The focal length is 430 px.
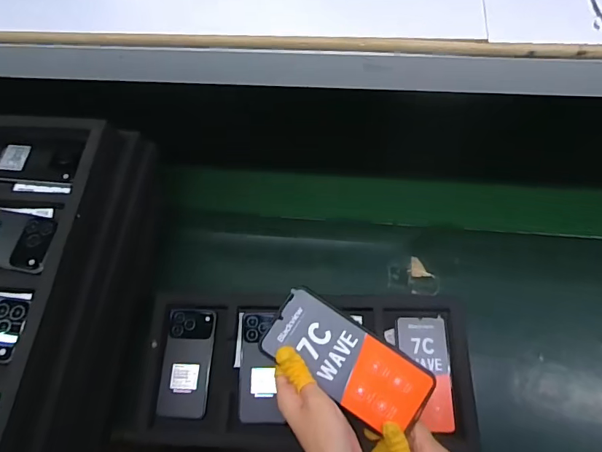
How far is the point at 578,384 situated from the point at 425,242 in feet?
1.052

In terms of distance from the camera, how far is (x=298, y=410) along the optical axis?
0.391 metres

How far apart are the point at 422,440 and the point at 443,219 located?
0.570 metres

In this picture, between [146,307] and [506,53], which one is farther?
[146,307]

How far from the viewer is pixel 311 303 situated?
429 mm

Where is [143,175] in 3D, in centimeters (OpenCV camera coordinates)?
(-25.4, -8.2, 69.4)

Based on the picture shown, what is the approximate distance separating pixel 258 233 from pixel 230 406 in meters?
0.318

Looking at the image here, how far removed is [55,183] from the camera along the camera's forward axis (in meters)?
0.612

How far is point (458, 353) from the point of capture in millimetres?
641

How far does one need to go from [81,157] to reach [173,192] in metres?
0.178

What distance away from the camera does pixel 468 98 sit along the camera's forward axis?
80.7 cm

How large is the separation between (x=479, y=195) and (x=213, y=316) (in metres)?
0.568

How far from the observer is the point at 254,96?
31.20 inches

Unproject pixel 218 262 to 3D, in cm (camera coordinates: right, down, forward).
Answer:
(-15.0, 6.7, 78.1)

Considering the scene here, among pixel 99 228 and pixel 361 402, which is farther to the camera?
pixel 99 228

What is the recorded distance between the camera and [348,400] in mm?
415

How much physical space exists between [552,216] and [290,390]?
2.220ft

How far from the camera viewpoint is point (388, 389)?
1.363ft

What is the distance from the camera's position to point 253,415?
0.634 metres

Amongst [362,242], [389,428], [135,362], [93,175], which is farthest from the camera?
[362,242]

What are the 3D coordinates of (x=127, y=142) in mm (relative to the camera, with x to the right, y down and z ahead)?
(-266, -128, 657)

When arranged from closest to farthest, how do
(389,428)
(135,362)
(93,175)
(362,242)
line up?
1. (389,428)
2. (93,175)
3. (135,362)
4. (362,242)
